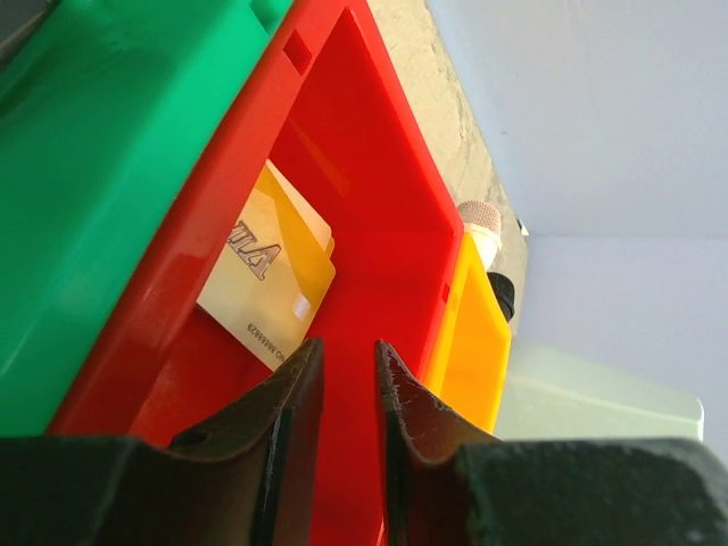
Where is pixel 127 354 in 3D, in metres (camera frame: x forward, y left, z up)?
(0.066, 0.036, -0.012)

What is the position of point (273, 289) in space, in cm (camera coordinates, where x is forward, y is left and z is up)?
(16.5, 3.6, -0.5)

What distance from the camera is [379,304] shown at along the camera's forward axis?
7.21 inches

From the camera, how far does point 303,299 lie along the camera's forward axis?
0.590 ft

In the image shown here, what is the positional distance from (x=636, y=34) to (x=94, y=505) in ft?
1.462

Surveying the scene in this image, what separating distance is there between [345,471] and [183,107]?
0.418 ft

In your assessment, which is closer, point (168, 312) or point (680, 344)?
point (168, 312)

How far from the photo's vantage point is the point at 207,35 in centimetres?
7.7

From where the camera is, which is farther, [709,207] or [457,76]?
[709,207]

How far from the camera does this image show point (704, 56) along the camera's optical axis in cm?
35.5

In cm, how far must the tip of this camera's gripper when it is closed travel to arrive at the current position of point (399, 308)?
3.8

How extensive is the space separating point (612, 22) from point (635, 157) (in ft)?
0.635

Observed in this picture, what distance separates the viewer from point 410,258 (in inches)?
7.37

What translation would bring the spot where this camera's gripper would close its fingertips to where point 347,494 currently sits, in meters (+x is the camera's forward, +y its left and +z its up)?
(0.001, 0.000, -0.049)

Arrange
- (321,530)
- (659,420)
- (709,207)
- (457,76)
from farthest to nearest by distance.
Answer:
(709,207)
(457,76)
(659,420)
(321,530)

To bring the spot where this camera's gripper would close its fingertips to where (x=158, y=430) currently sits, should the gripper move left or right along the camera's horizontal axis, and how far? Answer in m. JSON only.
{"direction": "left", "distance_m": 0.064}

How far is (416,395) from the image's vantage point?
96 mm

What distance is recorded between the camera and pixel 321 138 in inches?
5.91

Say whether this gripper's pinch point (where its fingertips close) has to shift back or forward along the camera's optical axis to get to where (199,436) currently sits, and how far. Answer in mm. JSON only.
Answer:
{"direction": "back", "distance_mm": 75}

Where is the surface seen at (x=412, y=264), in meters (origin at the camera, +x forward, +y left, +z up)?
(0.186, -0.017, 0.005)

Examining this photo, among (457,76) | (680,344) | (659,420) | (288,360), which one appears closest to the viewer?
(288,360)

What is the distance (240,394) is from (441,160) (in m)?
0.266

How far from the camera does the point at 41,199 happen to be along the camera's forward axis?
0.227 ft

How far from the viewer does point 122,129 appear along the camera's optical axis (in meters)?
0.070

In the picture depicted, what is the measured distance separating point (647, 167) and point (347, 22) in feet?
1.672

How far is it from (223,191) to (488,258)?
0.300 meters

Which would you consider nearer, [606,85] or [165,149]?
[165,149]
